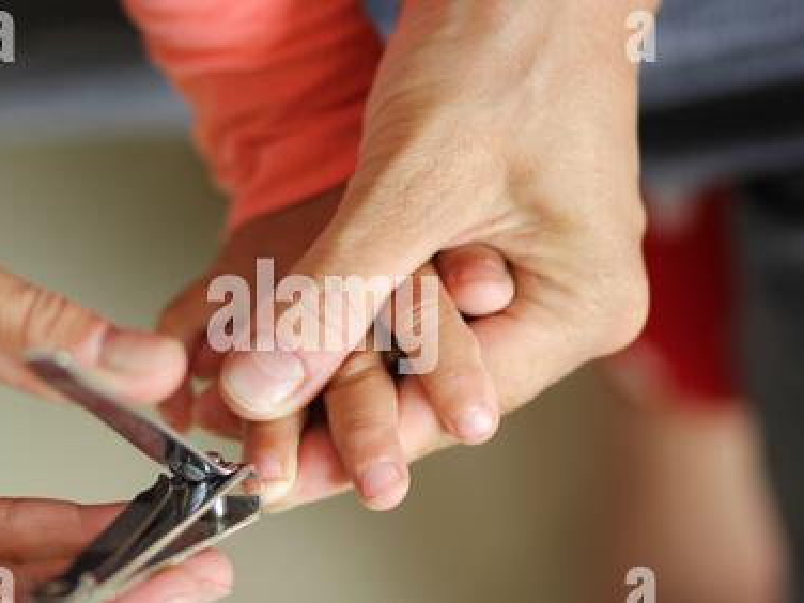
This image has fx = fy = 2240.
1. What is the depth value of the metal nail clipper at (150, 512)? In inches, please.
Its depth is about 17.5 inches.
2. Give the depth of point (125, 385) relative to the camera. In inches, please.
Somewhere near 16.3 inches.
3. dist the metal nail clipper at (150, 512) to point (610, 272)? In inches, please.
They're about 4.6 inches apart.
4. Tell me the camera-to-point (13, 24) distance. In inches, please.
About 24.0 inches from the camera.
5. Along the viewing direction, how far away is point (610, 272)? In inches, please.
Somewhere near 19.3 inches.
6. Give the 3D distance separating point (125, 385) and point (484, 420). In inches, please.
Around 3.4 inches.
